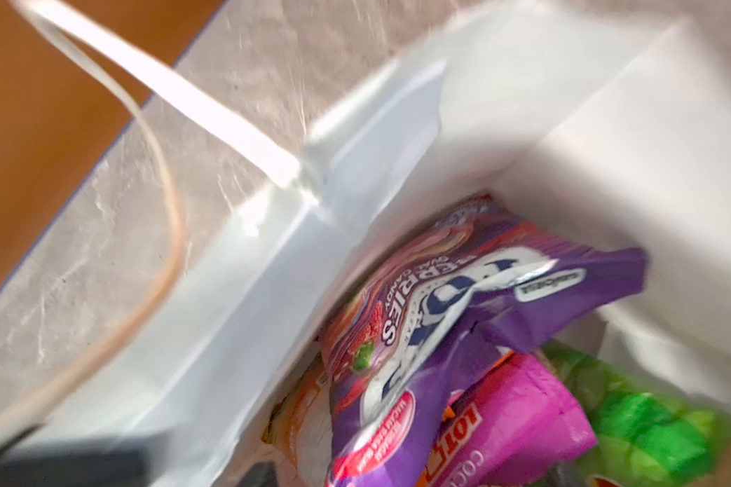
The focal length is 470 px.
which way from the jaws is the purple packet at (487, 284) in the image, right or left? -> right
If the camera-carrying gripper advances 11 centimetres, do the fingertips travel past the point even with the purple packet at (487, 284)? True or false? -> true
